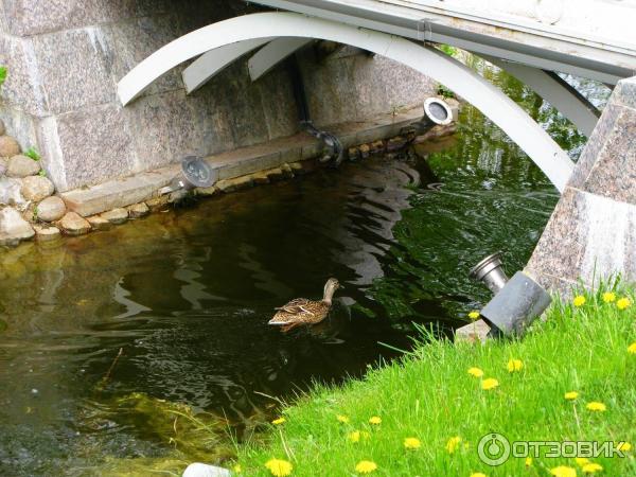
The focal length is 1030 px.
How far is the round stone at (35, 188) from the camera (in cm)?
1020.7
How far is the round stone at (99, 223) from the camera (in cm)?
1016.4
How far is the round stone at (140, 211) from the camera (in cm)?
1048.4
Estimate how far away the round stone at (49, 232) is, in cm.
989.8
